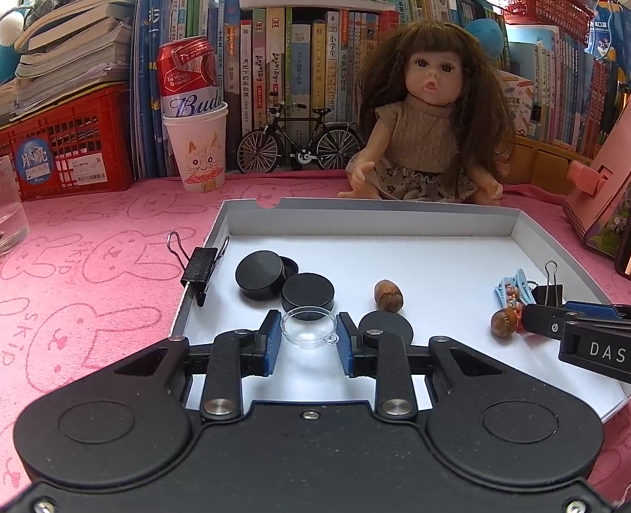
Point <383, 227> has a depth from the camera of 10.4 inches.
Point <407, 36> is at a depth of 9.7 inches.
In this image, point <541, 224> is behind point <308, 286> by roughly 5.3 inches.
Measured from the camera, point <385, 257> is 9.6 inches away.
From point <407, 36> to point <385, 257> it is 9.2 inches.
